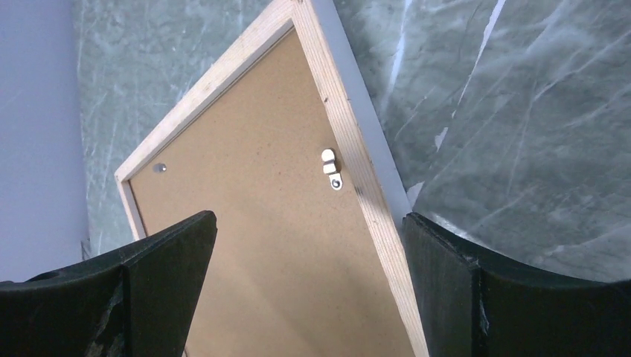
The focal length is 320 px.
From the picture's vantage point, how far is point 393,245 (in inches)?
6.21

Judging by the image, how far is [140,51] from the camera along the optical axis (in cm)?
31.5

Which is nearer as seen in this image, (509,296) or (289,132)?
(509,296)

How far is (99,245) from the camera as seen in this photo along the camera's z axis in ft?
1.793

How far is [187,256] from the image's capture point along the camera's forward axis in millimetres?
118

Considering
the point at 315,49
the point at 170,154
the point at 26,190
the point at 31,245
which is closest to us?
the point at 315,49

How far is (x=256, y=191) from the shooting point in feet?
0.797

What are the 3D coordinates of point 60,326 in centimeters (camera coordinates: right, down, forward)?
(-5.0, 2.8, 6.1)

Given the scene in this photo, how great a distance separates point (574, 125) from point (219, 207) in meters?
0.247

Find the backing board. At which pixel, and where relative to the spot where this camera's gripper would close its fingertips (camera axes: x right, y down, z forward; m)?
(246,216), offset (-0.054, 0.012, 0.107)

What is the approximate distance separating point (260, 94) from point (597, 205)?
0.186 meters

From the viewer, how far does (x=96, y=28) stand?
0.373m

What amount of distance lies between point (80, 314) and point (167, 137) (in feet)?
0.804

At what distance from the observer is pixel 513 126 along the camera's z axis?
0.129m

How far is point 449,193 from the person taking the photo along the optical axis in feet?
0.495

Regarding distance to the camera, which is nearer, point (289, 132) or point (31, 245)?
point (289, 132)

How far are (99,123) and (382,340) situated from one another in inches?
17.39

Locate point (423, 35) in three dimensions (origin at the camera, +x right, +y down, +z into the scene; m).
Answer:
(0.046, -0.064, 0.144)
